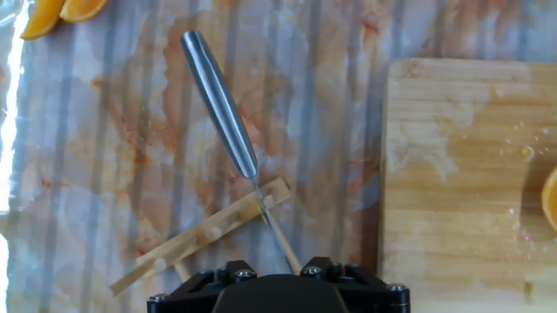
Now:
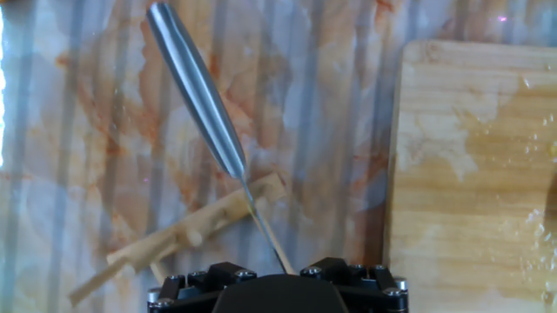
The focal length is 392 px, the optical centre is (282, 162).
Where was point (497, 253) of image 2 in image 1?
[479, 244]
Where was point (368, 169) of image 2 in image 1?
[362, 173]
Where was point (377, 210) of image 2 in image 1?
[371, 210]
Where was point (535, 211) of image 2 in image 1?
[511, 208]
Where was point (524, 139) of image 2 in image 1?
[498, 143]
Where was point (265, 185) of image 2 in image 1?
[272, 189]
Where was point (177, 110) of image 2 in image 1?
[196, 124]
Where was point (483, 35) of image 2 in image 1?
[458, 51]
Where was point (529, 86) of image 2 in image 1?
[500, 96]
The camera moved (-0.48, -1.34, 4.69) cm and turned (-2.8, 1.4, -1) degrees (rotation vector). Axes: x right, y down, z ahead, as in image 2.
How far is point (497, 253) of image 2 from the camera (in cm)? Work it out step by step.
Same point in image 1: (479, 244)
Lens distortion: small
Corrected for the turn = (479, 244) rotated by (2.8, -1.4, 1) degrees = (464, 227)
Parallax in x = 464 - 497 = -33 px
Pixels from centre = 464 - 282 = 182 px
Depth = (focal length * move right - pixels from centre * move ahead) / parallax = (392 * (-0.48) - 182 * 4.69) / (-33) = (-188.16 - 853.58) / (-33) = -1041.74 / (-33) = 31.6 cm
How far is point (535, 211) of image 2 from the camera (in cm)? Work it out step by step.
Same point in image 1: (511, 208)
Lens distortion: small
Corrected for the turn = (511, 208) rotated by (2.8, -1.4, 1) degrees = (497, 192)
Parallax in x = 497 - 535 = -38 px
Pixels from centre = 497 - 282 = 215 px
Depth = (focal length * move right - pixels from centre * move ahead) / parallax = (392 * (-0.48) - 215 * 4.69) / (-38) = (-188.16 - 1008.35) / (-38) = -1196.51 / (-38) = 31.5 cm
